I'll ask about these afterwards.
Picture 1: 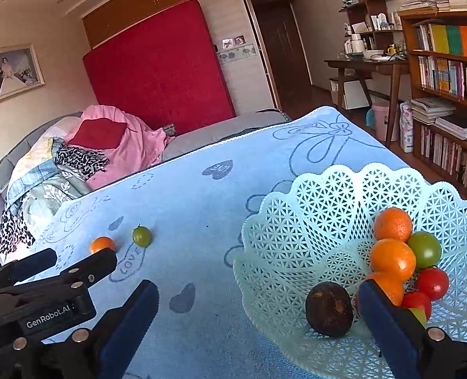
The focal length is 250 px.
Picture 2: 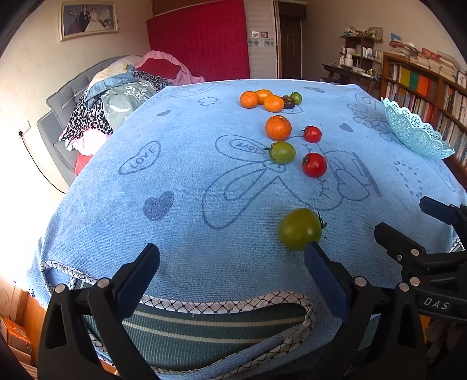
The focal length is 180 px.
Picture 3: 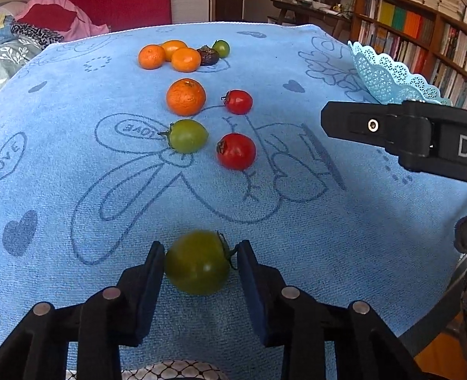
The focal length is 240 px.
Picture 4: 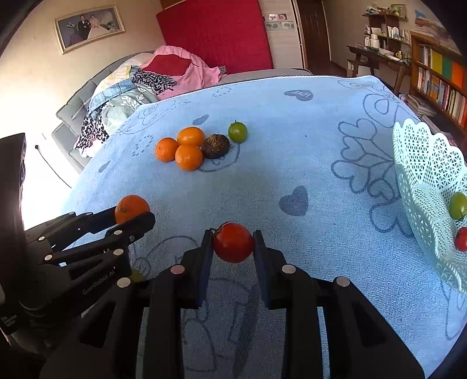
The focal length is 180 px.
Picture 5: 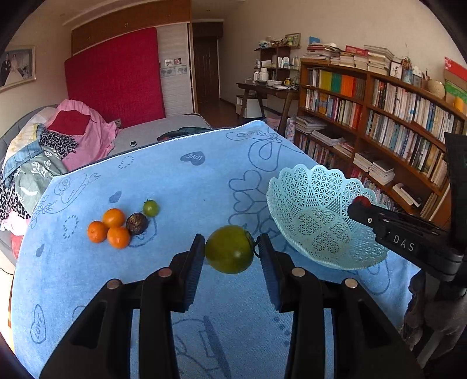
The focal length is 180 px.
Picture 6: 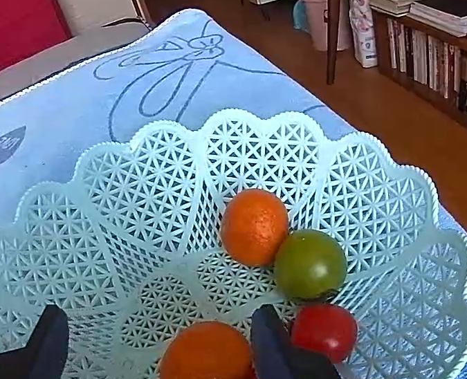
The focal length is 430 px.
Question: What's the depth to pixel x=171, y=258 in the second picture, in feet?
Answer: It's about 0.4 feet away.

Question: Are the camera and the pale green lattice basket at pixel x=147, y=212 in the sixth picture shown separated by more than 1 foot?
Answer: No.

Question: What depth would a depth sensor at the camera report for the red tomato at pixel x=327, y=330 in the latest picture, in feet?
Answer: Roughly 0.5 feet from the viewpoint.

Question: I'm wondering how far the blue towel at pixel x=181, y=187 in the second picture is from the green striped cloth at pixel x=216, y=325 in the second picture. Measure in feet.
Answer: roughly 0.5 feet

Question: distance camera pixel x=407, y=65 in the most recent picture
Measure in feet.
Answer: Pixel x=407, y=65 in the most recent picture sits about 5.7 feet away.

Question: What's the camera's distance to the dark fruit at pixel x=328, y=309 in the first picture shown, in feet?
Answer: It's about 0.5 feet away.

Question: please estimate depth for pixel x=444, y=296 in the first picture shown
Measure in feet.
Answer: Looks like 0.4 feet.

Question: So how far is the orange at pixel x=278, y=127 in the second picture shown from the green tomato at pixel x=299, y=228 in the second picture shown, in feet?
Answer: Best guess: 0.5 feet.

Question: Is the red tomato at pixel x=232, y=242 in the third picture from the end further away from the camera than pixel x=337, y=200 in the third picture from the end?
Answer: No.

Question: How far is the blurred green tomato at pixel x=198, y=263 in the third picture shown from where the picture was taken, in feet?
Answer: 0.4 feet.

